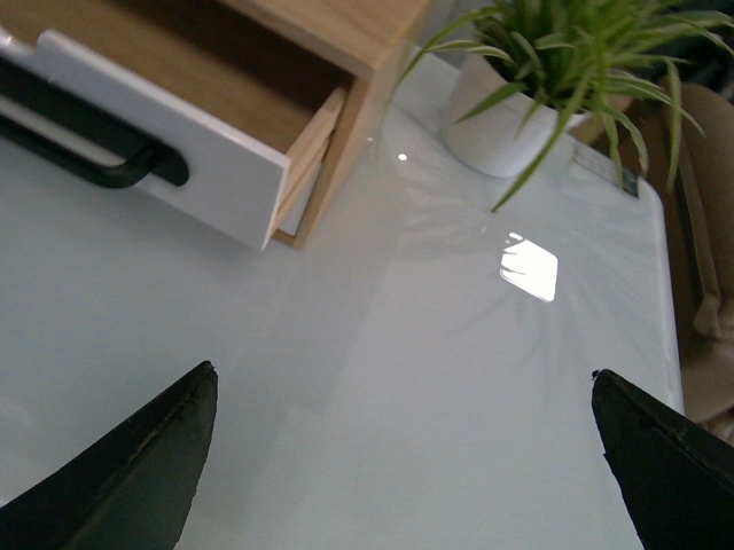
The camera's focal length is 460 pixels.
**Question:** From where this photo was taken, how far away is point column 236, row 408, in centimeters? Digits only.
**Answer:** 36.2

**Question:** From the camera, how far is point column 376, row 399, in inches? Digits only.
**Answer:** 16.2

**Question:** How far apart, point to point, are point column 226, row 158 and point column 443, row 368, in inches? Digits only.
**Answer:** 11.9

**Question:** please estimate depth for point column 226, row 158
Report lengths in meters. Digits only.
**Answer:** 0.245

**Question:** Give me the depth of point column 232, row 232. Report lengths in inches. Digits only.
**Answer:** 11.5

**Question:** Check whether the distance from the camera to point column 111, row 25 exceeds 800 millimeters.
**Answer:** No

